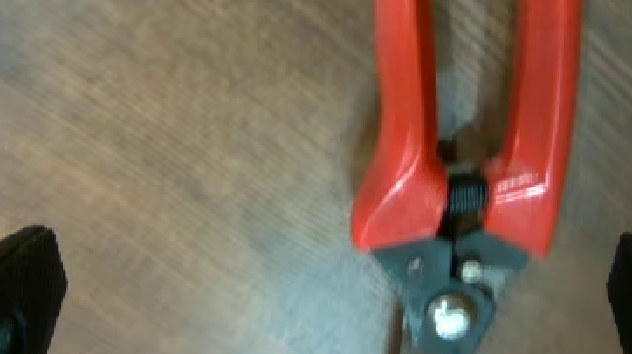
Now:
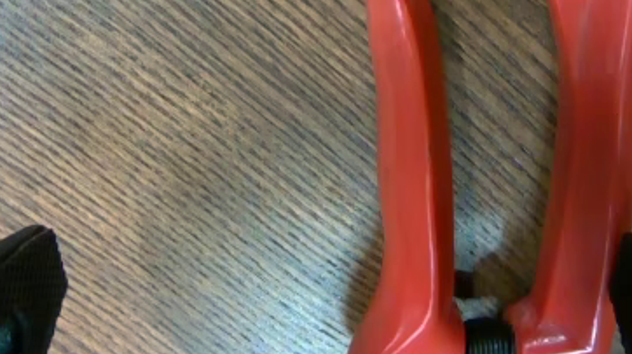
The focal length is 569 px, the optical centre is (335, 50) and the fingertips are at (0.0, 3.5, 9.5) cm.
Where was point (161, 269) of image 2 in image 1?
[199, 147]
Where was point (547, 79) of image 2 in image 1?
out of view
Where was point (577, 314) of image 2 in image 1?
[535, 155]
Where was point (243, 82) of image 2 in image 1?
out of view
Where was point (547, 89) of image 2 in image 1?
out of view
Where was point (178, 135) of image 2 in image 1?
[208, 33]
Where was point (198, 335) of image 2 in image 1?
[231, 204]
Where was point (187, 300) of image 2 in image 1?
[221, 173]
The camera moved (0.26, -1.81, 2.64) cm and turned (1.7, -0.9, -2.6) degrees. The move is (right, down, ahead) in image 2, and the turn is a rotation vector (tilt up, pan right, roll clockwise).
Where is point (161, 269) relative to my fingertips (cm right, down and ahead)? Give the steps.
Same point in image 1: (199, 147)
Lens distortion: small
Corrected for the turn = (199, 147) rotated by (-1.7, 0.9, 2.6) degrees = (203, 158)
Shift in y = 158 - 269 = -111 px
Pixels from centre = 158 - 50 = 108 px
Depth = (focal length * move down - pixels from centre * move ahead) / shift = (569 * (-1.81) - 108 * 2.64) / (-111) = (-1029.89 - 285.12) / (-111) = -1315.01 / (-111) = 11.8 cm
Right of the camera = (x - centre x) * depth / focal length = (161 - 335) * 11.8 / 569 = -3.6 cm
Down from the camera = (y - centre y) * depth / focal length = (269 - 50) * 11.8 / 569 = 4.5 cm
Offset = (right, down, depth) - fingertips = (-3.6, 4.5, 11.8) - (0.0, 3.5, 9.5) = (-3.6, 1.0, 2.3) cm
Would the fingertips close on that exact spot? no
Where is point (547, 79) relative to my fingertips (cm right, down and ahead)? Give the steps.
Same point in image 1: out of view, so can't triangulate
Depth ≈ 11.0 cm
Right of the camera = (x - centre x) * depth / focal length = (547 - 335) * 11.0 / 569 = 4.1 cm
Down from the camera = (y - centre y) * depth / focal length = (79 - 50) * 11.0 / 569 = 0.6 cm
Offset = (right, down, depth) - fingertips = (4.1, 0.6, 11.0) - (0.0, 3.5, 9.5) = (4.1, -2.9, 1.5) cm
Would the fingertips close on that exact spot? no
